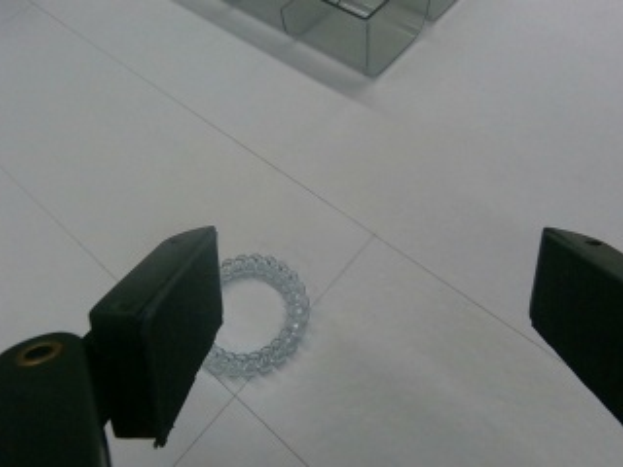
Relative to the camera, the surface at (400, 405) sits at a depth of 16.4 cm.
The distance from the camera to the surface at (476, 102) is 22.9 cm.
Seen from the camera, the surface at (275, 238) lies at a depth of 20.3 cm.
